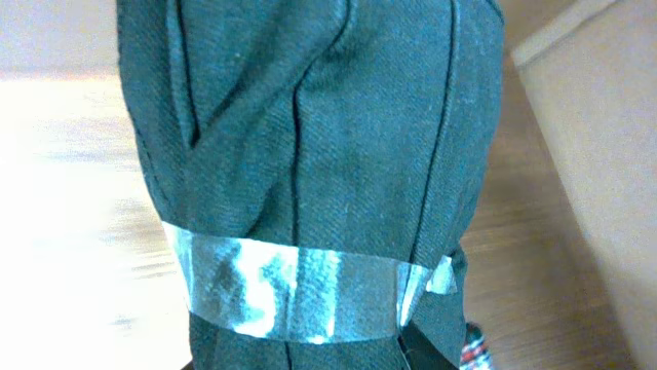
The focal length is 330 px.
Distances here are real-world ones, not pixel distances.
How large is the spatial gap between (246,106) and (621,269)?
567 millimetres

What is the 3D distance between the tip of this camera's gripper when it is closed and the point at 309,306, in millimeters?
30

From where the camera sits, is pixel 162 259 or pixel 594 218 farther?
pixel 594 218

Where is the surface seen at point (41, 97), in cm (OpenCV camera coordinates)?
(-29.8, -9.1, 34.6)

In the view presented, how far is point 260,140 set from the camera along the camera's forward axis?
2.65 inches

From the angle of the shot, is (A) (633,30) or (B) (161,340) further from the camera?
(A) (633,30)

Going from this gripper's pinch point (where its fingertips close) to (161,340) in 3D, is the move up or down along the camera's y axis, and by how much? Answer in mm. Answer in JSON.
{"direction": "down", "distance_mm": 113}

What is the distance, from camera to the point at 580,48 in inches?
17.71

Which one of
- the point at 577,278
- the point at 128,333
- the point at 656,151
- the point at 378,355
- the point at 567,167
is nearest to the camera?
the point at 378,355

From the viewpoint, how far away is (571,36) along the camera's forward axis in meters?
0.457

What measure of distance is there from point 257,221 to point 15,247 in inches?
14.46

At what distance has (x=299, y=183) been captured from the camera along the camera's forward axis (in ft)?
0.223

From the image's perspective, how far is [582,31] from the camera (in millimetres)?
444

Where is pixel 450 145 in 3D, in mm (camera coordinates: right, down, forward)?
(31, -10, 83)

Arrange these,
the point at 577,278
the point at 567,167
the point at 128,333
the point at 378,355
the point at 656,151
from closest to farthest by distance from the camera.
the point at 378,355
the point at 128,333
the point at 656,151
the point at 577,278
the point at 567,167

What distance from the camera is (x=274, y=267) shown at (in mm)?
66

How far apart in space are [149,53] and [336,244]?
54 mm

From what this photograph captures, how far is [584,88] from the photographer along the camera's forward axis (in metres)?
0.455

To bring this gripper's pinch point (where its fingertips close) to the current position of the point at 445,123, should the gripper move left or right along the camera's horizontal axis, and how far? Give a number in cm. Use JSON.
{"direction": "right", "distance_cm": 2.9}

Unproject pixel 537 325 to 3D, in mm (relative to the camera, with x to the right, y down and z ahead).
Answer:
(259, 173, 403)

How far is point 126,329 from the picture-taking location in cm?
30.8

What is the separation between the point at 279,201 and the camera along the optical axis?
0.223 feet

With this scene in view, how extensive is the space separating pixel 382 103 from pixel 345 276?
0.128ft

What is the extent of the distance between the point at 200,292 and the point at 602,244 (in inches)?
22.08

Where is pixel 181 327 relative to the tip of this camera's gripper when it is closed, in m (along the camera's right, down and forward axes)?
(-0.139, 0.103, 0.224)

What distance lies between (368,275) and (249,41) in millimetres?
55

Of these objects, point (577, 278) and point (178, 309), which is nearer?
point (178, 309)
